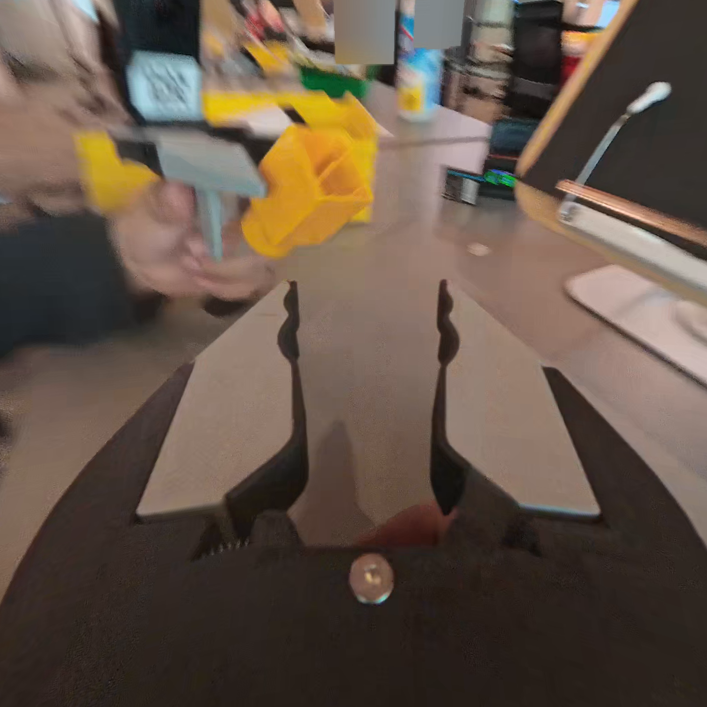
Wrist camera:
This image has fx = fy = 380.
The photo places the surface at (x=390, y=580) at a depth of 5.4 cm.
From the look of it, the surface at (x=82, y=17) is 407.9 cm from the camera.
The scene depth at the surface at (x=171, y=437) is 7.7 cm.
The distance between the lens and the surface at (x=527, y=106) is 221.7 cm.
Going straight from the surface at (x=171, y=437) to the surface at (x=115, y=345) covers 25.7 cm.
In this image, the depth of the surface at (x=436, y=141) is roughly 70.3 cm.
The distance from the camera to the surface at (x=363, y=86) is 100.3 cm.
